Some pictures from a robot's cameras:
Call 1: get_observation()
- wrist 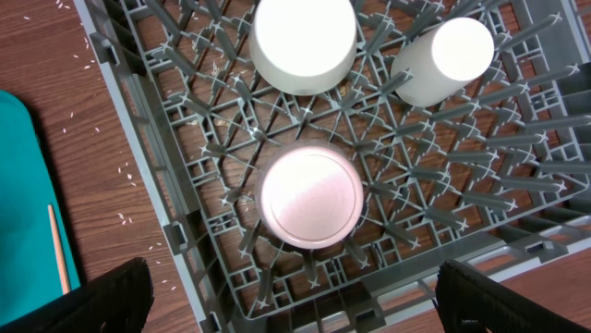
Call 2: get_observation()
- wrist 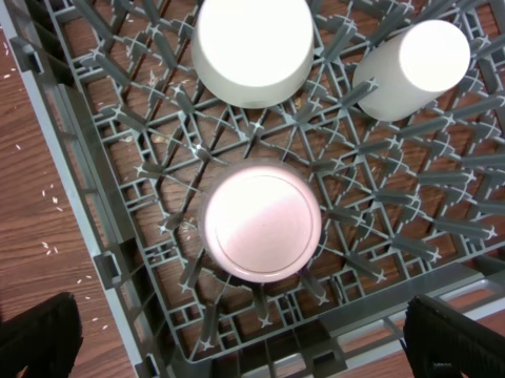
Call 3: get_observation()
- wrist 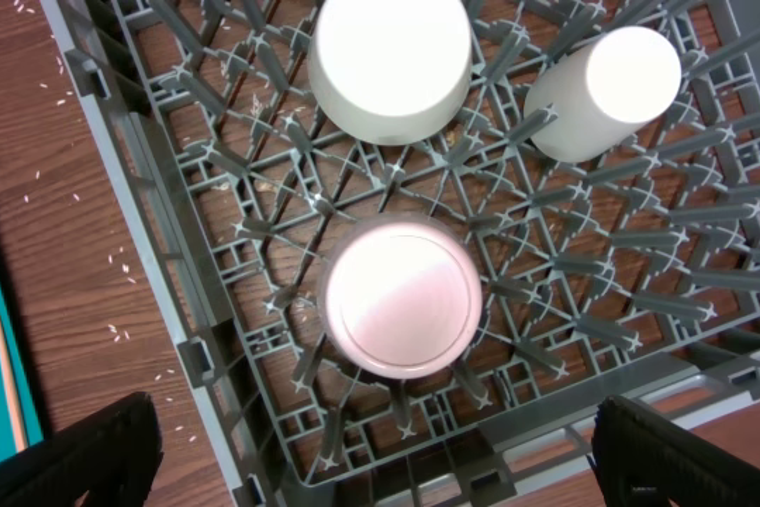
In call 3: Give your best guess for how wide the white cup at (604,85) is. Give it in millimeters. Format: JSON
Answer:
{"value_mm": 61}
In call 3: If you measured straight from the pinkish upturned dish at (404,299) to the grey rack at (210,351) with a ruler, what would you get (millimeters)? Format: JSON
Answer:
{"value_mm": 134}
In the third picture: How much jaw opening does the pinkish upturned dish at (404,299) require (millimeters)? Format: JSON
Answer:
{"value_mm": 102}
